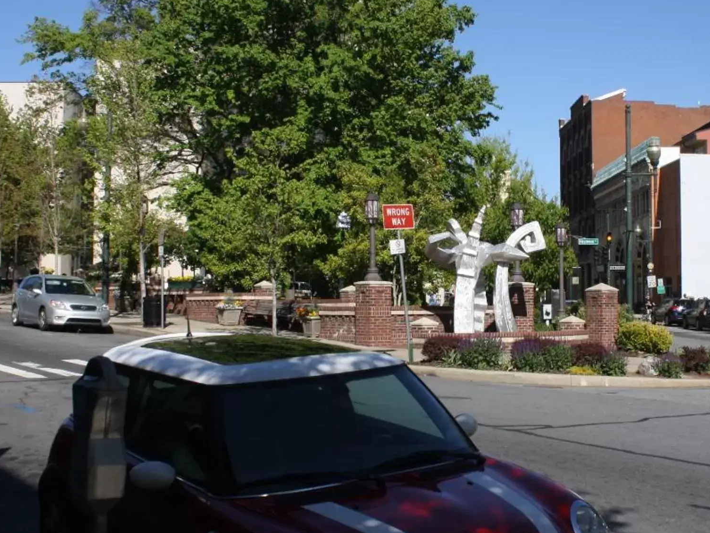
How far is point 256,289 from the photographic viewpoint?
133 feet

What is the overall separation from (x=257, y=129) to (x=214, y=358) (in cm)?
3315

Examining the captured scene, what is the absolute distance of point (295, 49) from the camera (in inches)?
1492

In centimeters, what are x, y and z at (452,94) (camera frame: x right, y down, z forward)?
(366, -640, 3992)

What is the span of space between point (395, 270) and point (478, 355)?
1464cm

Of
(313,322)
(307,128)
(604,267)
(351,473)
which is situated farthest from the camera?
(604,267)

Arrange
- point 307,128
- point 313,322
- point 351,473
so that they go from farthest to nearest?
point 307,128
point 313,322
point 351,473

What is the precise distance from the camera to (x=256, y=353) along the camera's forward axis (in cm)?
579

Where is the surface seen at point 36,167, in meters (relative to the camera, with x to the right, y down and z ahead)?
(-15.37, -4.82, 54.03)

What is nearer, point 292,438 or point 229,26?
point 292,438

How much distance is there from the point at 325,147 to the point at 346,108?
1.65 meters

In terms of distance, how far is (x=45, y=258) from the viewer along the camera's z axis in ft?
256

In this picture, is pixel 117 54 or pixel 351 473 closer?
pixel 351 473

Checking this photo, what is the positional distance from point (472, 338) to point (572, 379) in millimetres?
3663

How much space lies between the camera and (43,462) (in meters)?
11.5

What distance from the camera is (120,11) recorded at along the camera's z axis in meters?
50.4

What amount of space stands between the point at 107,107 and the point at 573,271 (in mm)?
37429

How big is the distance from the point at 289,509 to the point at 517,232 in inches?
1020

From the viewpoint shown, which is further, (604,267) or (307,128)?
(604,267)

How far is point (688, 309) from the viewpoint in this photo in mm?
52620

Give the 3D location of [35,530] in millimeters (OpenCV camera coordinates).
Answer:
(-2433, 2022, 8504)

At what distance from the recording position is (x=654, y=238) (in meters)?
68.8

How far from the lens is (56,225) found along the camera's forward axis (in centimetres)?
5035
